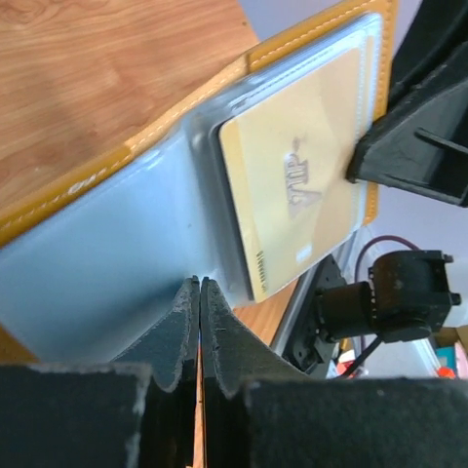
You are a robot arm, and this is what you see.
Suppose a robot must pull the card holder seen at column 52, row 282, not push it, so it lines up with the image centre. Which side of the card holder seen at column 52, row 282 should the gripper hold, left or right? right
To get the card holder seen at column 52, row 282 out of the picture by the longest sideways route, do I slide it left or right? right
